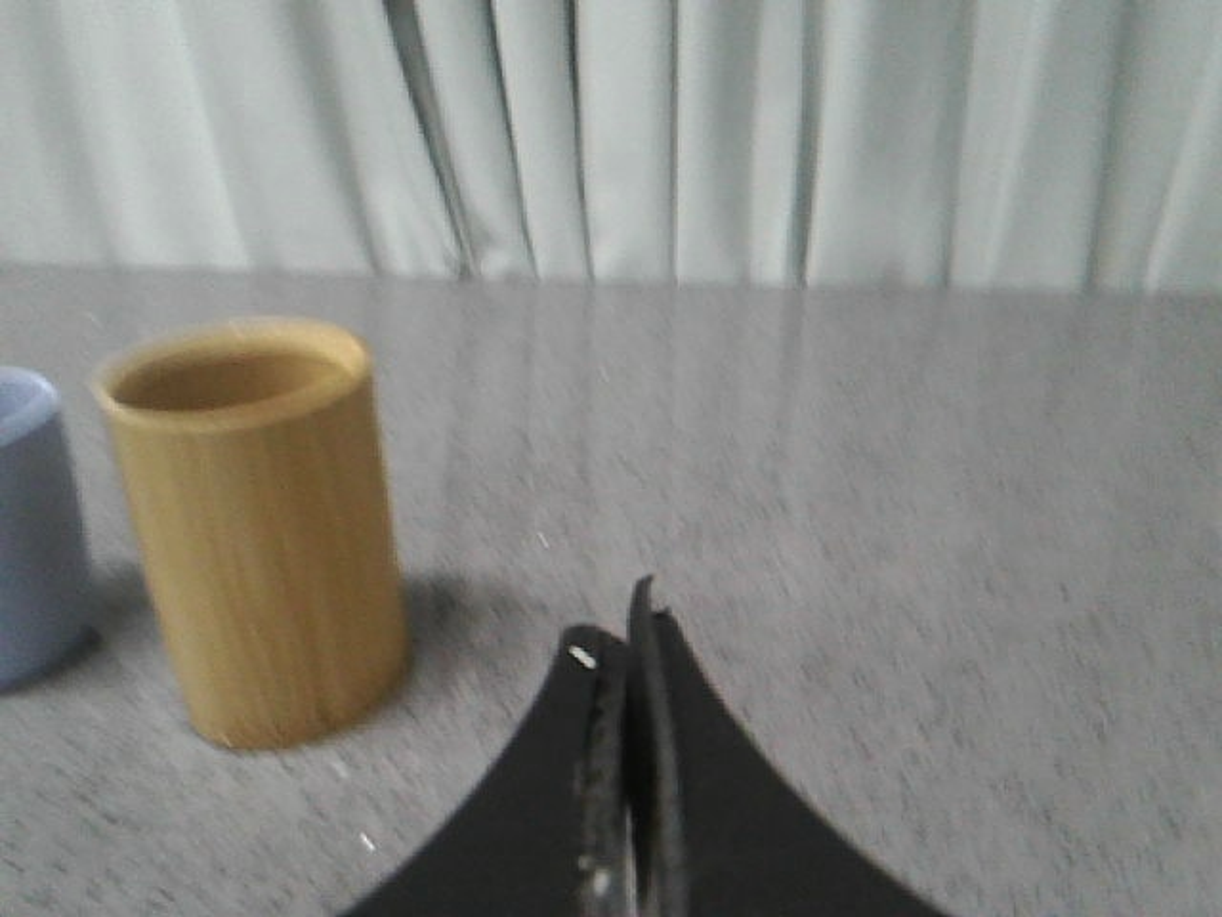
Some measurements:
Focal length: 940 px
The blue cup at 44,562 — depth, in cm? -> About 34.7 cm.
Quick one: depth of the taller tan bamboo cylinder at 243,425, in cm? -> About 26.6 cm.
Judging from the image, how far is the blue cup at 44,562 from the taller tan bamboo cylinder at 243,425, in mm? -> About 140 mm.
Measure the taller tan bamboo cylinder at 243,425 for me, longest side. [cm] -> About 14.5 cm.
